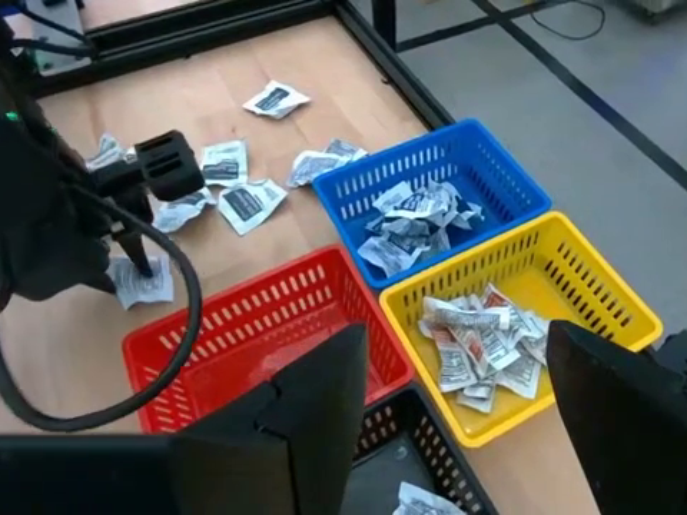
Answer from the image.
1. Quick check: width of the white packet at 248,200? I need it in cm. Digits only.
5.4
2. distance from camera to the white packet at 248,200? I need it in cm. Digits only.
41.5
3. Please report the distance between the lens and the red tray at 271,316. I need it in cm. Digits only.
33.8
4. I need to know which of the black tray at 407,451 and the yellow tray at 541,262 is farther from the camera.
yellow tray
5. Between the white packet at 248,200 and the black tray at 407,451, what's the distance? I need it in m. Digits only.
0.255
